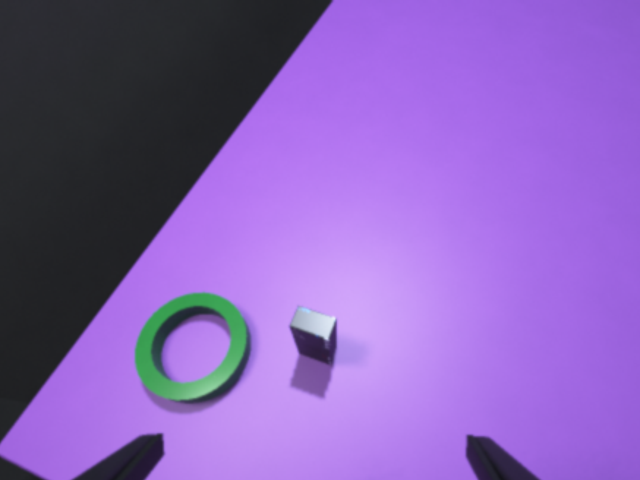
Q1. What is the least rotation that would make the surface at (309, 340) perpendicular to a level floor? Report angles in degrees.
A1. 1 degree

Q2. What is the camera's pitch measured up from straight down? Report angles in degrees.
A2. 33 degrees

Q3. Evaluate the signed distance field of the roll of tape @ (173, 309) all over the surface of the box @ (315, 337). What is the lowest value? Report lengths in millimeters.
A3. 50 mm

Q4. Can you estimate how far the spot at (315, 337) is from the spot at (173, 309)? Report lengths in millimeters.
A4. 167 mm

